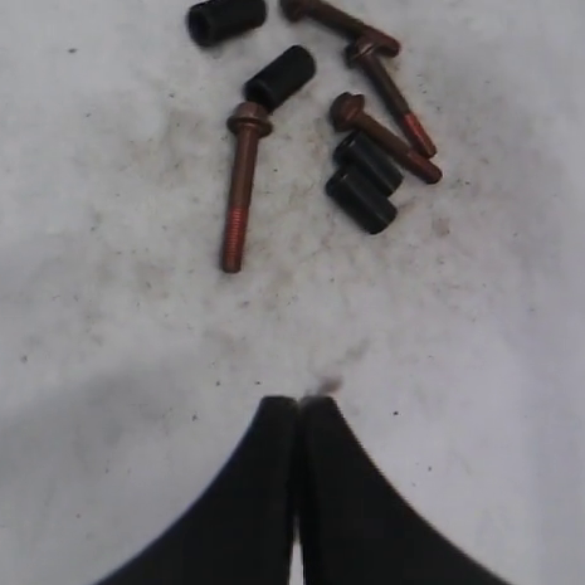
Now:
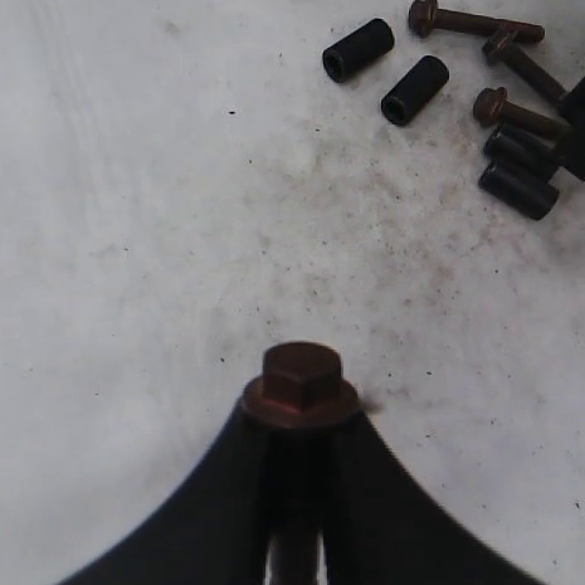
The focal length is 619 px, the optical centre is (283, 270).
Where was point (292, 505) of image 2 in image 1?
moved
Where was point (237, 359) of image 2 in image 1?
[43, 359]
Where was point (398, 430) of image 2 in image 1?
[219, 442]
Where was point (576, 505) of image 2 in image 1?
hidden
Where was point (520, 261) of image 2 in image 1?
[353, 273]
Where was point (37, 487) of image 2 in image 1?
out of view
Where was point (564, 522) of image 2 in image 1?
hidden
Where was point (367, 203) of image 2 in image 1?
[216, 190]
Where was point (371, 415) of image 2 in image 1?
[194, 425]
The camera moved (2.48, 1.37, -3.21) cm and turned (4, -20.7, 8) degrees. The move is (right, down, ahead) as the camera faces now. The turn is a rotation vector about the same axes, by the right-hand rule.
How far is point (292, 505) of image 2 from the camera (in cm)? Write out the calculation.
In image 1: it moved, so can't triangulate
Depth ≈ 10.6 cm
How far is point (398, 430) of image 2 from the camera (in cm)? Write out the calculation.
In image 1: (219, 442)
Lens distortion: small
Without the rotation = (219, 442) rotated by (-4, 20.7, -8) degrees = (477, 489)
Disparity in x = 477 - 398 = 79 px
Pixels from centre = 477 - 283 = 194 px
Depth = (focal length · move right - pixels from centre · move ahead) / disparity = (619 · 2.48 - 194 · (-3.21)) / 79 = (1535.12 - (-622.74)) / 79 = 2157.86 / 79 = 27.3 cm
